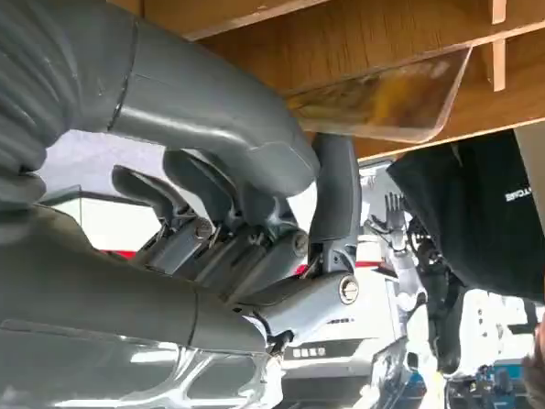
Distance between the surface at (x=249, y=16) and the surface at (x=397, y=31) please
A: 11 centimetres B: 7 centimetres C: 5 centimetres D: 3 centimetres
C
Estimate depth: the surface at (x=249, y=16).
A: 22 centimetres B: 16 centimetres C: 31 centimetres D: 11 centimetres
D
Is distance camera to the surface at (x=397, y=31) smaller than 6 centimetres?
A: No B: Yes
A
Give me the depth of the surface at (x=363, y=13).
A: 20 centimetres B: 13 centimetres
B
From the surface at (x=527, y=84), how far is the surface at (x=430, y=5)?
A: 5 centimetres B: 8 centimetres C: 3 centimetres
A
